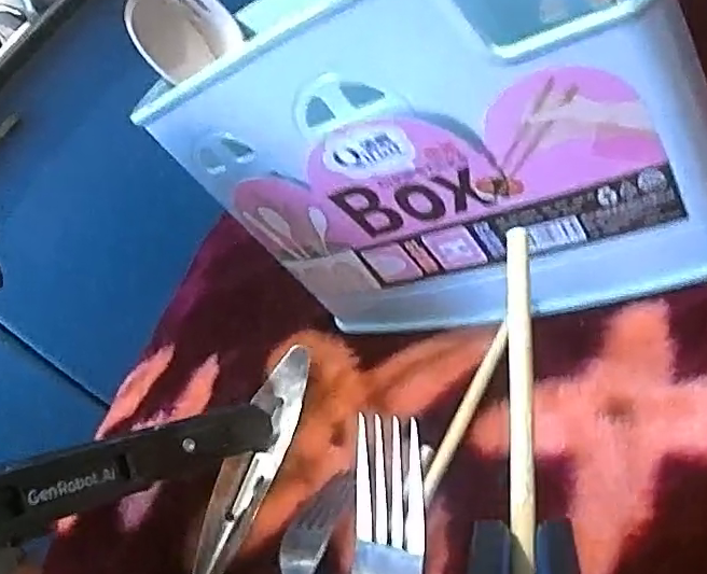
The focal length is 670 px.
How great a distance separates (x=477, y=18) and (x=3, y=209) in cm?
61.2

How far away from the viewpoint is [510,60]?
0.557 feet

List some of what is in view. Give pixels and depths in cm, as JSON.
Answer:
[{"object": "blue cabinet", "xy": [106, 185], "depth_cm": 67.9}, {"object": "light blue utensil box", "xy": [472, 131], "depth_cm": 19.3}, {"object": "pale chopstick", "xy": [521, 379], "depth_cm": 13.3}]

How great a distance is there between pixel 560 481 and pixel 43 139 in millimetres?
633

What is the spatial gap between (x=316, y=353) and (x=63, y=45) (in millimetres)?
508

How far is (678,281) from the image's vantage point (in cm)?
20.9

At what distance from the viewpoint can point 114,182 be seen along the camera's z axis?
68.3cm

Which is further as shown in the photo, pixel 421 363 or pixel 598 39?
pixel 421 363

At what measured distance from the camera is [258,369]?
1.092ft

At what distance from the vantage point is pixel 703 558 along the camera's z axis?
139mm

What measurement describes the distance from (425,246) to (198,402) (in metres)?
0.172

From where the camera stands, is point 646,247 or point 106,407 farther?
point 106,407

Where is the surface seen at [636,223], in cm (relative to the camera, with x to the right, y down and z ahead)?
(9.1, -2.2, 20.1)

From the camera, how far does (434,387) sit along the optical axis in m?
0.245

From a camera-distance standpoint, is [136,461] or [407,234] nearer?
[136,461]

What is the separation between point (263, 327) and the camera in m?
0.360

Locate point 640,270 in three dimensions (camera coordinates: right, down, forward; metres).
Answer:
(0.099, -0.007, 0.215)

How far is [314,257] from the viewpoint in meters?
0.271
